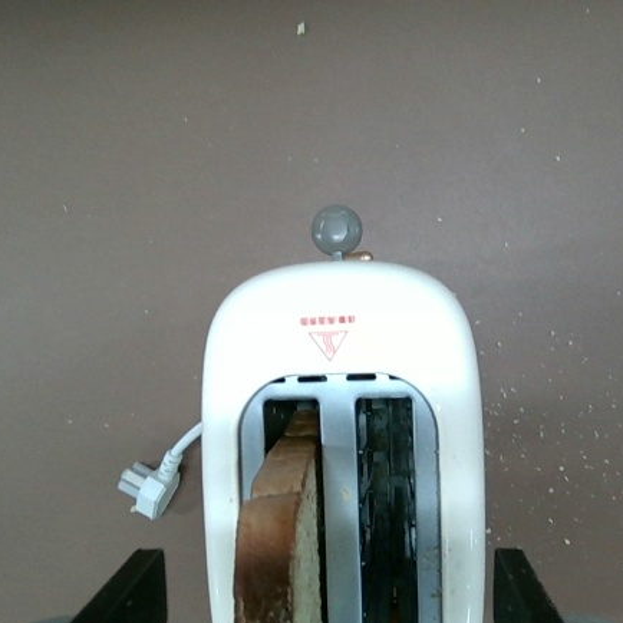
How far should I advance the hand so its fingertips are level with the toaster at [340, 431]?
88 mm
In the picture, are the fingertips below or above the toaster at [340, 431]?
below
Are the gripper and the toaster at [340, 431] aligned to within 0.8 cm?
no
